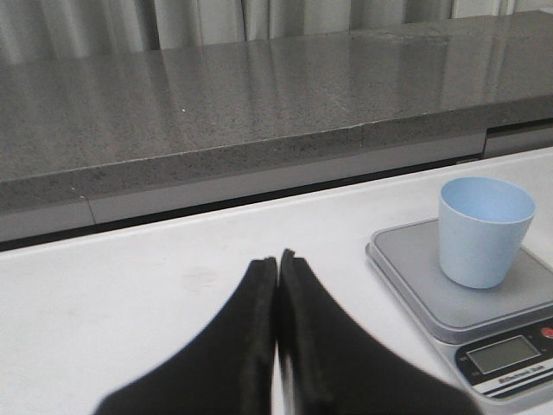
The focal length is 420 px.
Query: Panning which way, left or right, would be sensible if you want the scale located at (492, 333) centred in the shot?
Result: right
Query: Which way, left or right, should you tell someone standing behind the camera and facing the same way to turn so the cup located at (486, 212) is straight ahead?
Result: right
